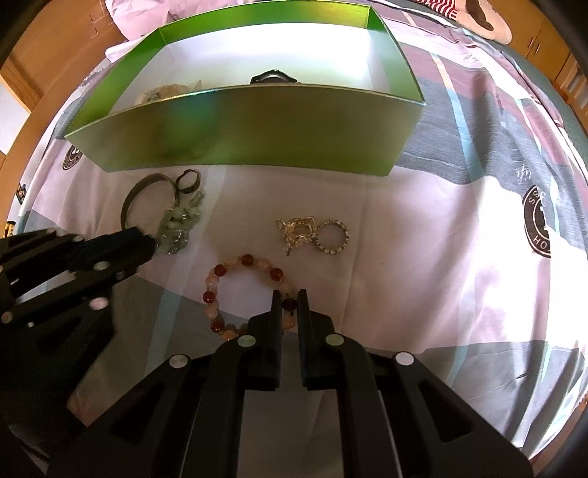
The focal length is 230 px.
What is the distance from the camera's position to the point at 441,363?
109mm

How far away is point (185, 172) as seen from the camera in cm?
16.3

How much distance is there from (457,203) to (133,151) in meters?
0.262

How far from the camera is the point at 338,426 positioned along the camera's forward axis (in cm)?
10.4

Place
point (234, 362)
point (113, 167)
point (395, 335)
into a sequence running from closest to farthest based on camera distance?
point (234, 362), point (395, 335), point (113, 167)

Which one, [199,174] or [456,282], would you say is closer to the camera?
[456,282]

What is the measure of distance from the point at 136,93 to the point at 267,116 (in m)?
0.218

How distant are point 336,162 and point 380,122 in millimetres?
47

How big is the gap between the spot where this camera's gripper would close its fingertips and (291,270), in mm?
19

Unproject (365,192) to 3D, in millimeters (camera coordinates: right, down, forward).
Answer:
(51, -32, 147)

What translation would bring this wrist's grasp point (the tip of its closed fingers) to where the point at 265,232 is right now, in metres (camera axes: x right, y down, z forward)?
(-0.017, -0.041, 0.015)

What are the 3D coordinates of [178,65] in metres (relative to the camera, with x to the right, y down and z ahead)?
(-0.159, -0.247, 0.221)

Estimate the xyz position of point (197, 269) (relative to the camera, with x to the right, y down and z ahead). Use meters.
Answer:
(-0.062, 0.020, 0.140)

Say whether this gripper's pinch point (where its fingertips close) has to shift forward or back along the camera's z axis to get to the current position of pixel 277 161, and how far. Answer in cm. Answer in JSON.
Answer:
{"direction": "forward", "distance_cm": 2.2}

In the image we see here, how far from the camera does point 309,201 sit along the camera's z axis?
148 millimetres

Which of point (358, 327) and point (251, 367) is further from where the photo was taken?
point (358, 327)

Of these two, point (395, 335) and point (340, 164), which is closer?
point (395, 335)

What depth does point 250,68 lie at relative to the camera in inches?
7.86

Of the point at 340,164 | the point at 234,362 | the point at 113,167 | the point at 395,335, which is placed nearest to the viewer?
the point at 234,362

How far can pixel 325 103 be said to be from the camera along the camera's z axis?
9.5 cm

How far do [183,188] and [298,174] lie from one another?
0.291ft

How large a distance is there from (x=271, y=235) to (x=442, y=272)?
4.61 inches

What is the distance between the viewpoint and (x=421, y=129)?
162mm

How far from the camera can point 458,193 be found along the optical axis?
0.465 feet

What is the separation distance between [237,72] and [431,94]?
0.722 feet

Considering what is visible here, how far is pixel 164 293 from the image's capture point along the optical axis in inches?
5.39

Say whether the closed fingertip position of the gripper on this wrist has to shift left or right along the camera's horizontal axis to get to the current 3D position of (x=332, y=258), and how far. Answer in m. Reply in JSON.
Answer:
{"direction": "right", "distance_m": 0.025}
